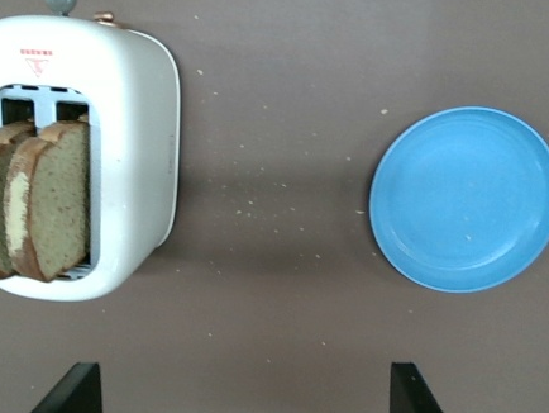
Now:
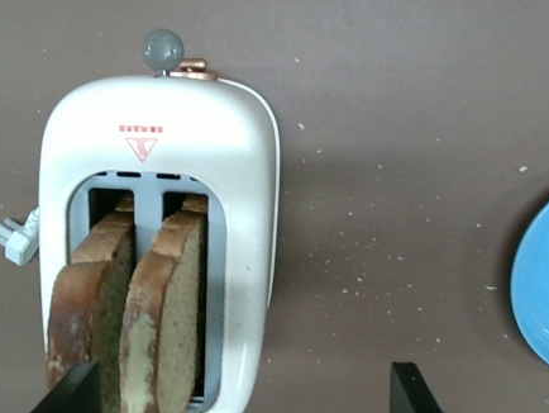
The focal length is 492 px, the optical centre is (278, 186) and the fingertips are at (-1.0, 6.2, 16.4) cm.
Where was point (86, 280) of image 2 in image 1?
out of view
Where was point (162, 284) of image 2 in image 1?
[36, 154]
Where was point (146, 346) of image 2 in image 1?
[21, 194]
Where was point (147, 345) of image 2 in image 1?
[22, 193]
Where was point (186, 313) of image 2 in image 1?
[68, 190]
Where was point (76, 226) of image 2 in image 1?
out of view
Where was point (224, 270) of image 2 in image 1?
[100, 161]
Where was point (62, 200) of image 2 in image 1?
out of view
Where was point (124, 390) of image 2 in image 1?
[8, 227]
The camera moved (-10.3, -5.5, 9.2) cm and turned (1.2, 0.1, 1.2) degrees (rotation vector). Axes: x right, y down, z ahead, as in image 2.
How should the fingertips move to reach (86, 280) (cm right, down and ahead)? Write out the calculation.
Match in image 1: out of view, so can't triangulate
Estimated depth ≈ 22.1 cm
Right of the camera = (x - centre x) · depth / focal length = (86 - 278) · 22.1 / 492 = -8.6 cm
Down from the camera = (y - centre y) · depth / focal length = (280 - 186) · 22.1 / 492 = 4.2 cm
From the fingertips = (right, down, depth) - fingertips = (-8.6, 4.2, 22.1) - (-1.0, 6.2, 16.4) = (-7.6, -2.0, 5.7) cm
Is that point where the fingertips would close? no
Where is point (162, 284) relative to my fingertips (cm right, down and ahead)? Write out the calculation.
Match in image 1: (36, 154)
Lens distortion: small
Corrected for the turn = (36, 154) rotated by (-1.2, -0.1, -1.2) degrees = (35, 169)
Parallax in x = 35 - 162 = -127 px
Pixels from centre = 35 - 278 = -243 px
Depth = (focal length · move right - pixels from centre · move ahead) / parallax = (492 · (-10.3) - (-243) · 9.2) / (-127) = (-5067.6 - (-2235.6)) / (-127) = -2832 / (-127) = 22.3 cm
Right of the camera = (x - centre x) · depth / focal length = (162 - 278) · 22.3 / 492 = -5.3 cm
Down from the camera = (y - centre y) · depth / focal length = (284 - 186) · 22.3 / 492 = 4.4 cm
From the fingertips = (right, down, depth) - fingertips = (-5.3, 4.4, 22.3) - (-1.0, 6.2, 16.4) = (-4.3, -1.8, 5.9) cm
Is that point where the fingertips would close? no
